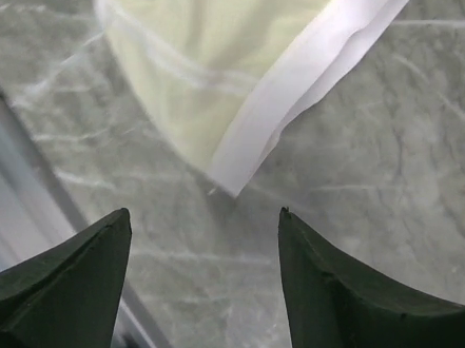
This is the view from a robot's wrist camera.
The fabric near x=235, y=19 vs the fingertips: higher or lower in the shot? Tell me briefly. In the shot, the fabric near x=235, y=19 appears higher than the fingertips.
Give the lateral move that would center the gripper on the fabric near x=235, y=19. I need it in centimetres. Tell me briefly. 1.1 centimeters right.
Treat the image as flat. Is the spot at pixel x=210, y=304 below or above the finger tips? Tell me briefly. The spot at pixel x=210, y=304 appears below the finger tips in the image.
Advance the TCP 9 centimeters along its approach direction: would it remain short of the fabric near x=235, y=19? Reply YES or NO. NO
